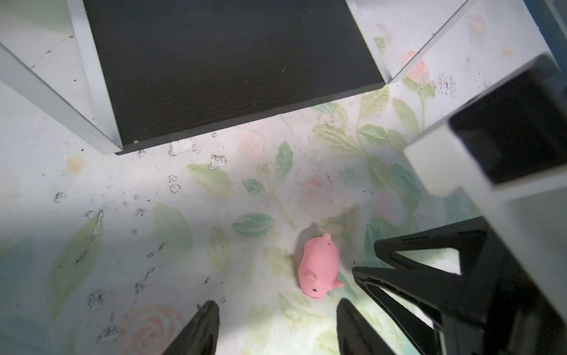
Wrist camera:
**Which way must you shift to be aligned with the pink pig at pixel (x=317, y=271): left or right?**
right

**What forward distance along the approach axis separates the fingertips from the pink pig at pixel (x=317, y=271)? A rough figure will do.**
2 inches

